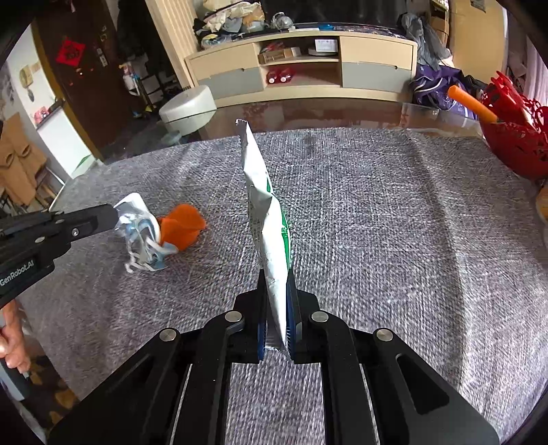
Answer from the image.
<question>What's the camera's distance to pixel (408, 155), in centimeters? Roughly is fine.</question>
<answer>20</answer>
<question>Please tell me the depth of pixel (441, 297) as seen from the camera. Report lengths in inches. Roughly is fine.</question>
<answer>5</answer>
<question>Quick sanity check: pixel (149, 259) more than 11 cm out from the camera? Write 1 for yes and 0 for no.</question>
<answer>1</answer>
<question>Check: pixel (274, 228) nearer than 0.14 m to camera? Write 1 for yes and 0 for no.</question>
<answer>1</answer>
